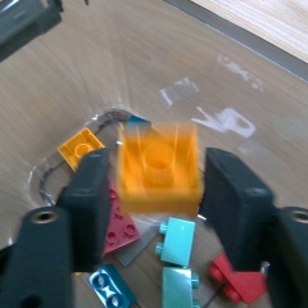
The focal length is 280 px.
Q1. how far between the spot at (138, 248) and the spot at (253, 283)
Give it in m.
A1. ~0.084 meters

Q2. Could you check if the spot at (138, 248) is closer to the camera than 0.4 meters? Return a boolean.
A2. True

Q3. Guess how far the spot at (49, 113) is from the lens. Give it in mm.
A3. ~230 millimeters

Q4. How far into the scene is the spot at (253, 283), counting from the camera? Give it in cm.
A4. ~17.3 centimeters

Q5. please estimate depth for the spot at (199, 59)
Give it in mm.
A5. ~164 millimeters

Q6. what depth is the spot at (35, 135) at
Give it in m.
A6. ~0.233 meters

